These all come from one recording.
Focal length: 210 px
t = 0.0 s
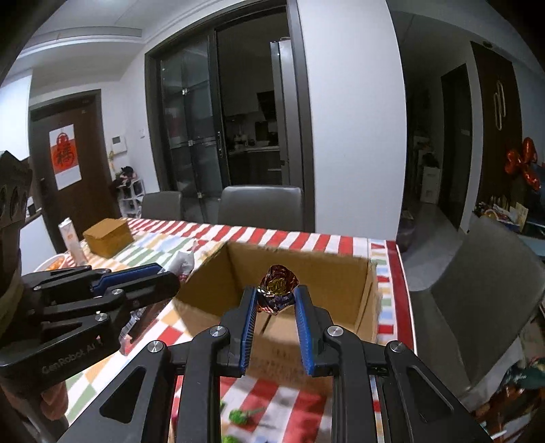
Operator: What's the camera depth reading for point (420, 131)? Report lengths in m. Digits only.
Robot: 2.82
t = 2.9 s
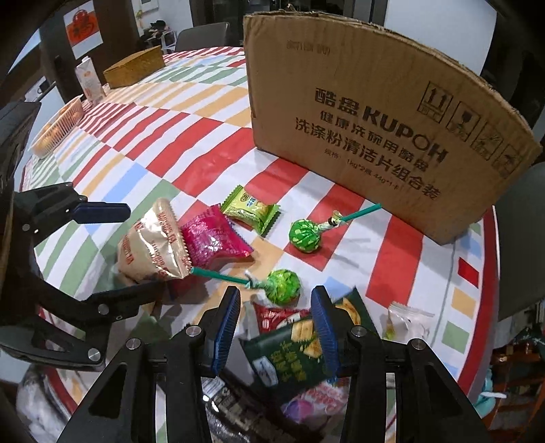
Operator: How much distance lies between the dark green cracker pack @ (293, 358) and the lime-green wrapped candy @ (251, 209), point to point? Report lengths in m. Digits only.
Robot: 0.12
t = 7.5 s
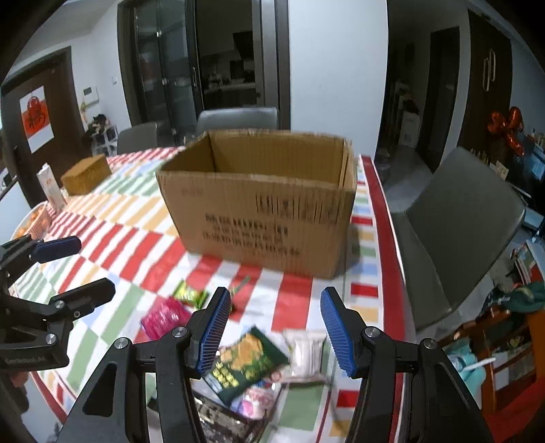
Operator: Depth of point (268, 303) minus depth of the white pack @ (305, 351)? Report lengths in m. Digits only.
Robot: 0.07
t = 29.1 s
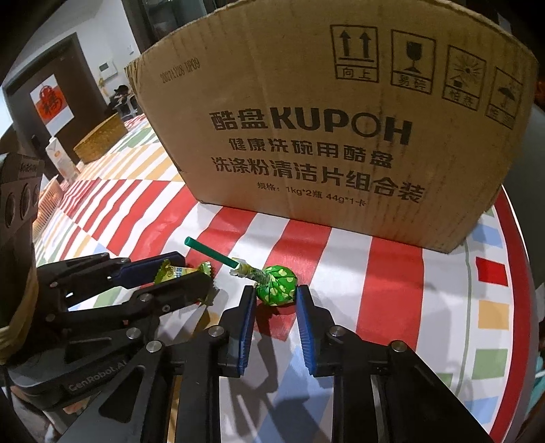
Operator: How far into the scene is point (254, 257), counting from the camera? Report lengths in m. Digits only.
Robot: 0.15
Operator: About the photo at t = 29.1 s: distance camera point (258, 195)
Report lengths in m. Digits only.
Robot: 0.15
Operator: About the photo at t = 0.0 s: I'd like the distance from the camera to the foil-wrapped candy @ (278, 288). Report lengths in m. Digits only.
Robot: 0.12
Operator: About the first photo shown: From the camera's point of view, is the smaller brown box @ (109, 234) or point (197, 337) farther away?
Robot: smaller brown box @ (109, 234)
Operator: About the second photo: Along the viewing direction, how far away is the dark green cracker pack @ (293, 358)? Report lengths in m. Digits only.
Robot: 0.11
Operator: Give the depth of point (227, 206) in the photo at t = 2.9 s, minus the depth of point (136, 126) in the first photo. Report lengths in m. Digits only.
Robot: -1.48
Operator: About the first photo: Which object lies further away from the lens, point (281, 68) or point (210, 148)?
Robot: point (210, 148)
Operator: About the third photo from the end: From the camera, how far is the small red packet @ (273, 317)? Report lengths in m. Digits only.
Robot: 0.13
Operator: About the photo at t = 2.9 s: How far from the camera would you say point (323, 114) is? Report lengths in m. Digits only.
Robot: 0.14
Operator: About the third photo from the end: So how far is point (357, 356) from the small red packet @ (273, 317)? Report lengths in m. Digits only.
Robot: 0.07
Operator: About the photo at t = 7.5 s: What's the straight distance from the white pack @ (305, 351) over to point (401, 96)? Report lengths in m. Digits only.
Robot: 3.86
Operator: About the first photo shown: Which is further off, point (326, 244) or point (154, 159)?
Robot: point (154, 159)
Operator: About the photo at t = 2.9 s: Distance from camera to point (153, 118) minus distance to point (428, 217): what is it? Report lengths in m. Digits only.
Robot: 0.13
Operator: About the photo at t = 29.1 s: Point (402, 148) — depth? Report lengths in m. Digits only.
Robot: 0.08
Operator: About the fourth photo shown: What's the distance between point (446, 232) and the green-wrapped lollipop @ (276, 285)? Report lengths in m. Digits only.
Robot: 0.11
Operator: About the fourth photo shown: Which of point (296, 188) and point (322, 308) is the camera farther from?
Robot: point (296, 188)
